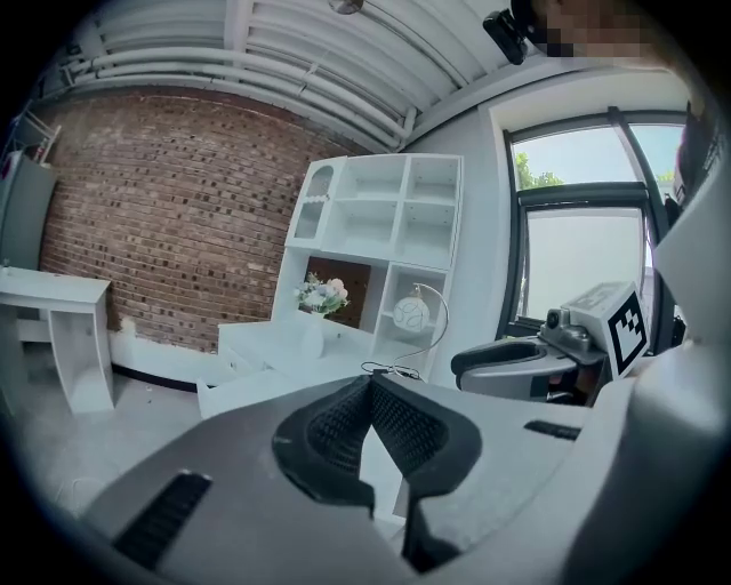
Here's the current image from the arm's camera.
Can you measure the point at (339, 272) to the point at (428, 209)? Report lengths in centimetres. Round it. Leave out the unit. -> 90
Which has the larger depth value, the point at (428, 209) or the point at (280, 151)? -> point at (280, 151)
Tell me how far into the scene the point at (339, 272) sits, measured from the camera. Report lengths in centimetres. Round it. Leave out the unit. -> 149
What is the distance between the camera and the point at (466, 176)? Report lengths in centimetres. Round it. Leave out the unit. -> 89
So how far away from us is the point at (250, 224) in this picture? Report lengths in centimetres. Round it. Leave out the unit. -> 111
